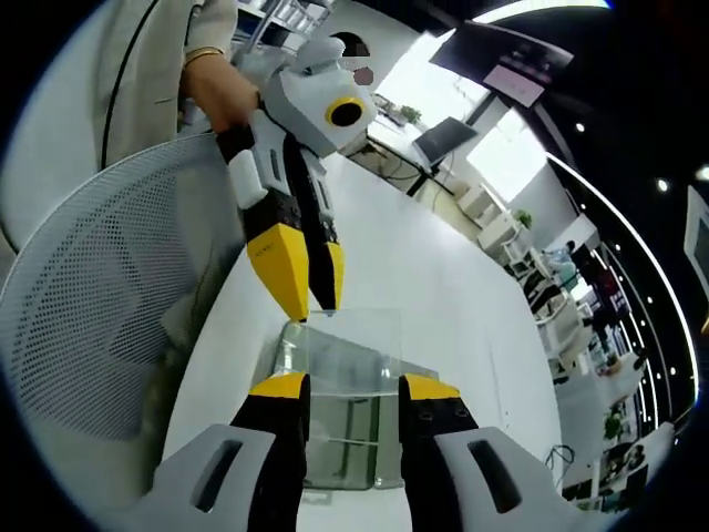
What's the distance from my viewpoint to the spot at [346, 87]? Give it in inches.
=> 4.6 in from the camera.
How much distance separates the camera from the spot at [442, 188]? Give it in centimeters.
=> About 465.9 cm.
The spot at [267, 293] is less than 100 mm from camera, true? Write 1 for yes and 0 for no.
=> 0
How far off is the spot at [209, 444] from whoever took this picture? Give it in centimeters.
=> Roughly 4.3 cm from the viewpoint.
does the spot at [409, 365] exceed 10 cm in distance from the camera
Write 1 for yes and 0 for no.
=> 1
